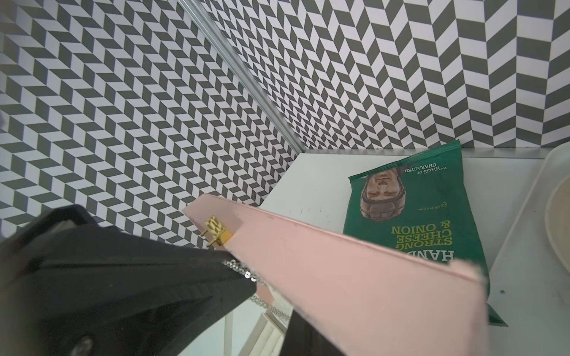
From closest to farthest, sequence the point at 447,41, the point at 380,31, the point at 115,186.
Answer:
1. the point at 447,41
2. the point at 380,31
3. the point at 115,186

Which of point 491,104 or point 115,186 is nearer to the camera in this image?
point 491,104

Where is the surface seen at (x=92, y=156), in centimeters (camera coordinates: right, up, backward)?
(-44.0, 5.7, -42.4)

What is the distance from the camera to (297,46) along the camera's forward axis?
1.259ft

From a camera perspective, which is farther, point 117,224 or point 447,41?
point 117,224

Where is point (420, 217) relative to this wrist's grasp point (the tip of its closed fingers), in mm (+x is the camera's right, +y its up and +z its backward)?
(174, 8, -190)

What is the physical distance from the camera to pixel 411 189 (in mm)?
324

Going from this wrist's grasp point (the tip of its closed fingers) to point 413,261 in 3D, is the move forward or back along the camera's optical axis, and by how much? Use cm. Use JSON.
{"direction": "back", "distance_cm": 4.2}

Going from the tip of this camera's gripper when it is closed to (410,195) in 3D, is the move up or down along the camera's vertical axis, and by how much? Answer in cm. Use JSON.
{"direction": "up", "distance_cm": 3.6}

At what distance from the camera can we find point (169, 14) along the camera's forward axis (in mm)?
469

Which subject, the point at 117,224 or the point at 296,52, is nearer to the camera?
the point at 296,52

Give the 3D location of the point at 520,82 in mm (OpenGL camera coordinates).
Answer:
(254, 110, -226)

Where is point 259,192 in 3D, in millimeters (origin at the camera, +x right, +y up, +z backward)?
(-130, -23, -689)

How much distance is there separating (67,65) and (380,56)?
1.895 feet

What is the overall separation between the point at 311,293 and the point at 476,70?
324mm

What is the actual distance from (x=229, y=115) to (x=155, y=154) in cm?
21.8

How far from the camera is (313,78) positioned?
41.8 centimetres

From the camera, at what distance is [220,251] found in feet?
0.349

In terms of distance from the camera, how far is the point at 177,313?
0.315ft

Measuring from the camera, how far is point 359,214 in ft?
1.141

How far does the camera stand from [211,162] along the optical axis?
57.6 cm

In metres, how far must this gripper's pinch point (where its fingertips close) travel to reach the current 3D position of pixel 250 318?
0.332

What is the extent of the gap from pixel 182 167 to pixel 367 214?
47.8 cm

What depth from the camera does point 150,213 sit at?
501 mm

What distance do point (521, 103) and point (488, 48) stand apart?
7.9 centimetres

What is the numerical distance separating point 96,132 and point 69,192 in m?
0.128

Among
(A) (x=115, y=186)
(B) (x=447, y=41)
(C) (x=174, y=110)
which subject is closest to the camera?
(B) (x=447, y=41)
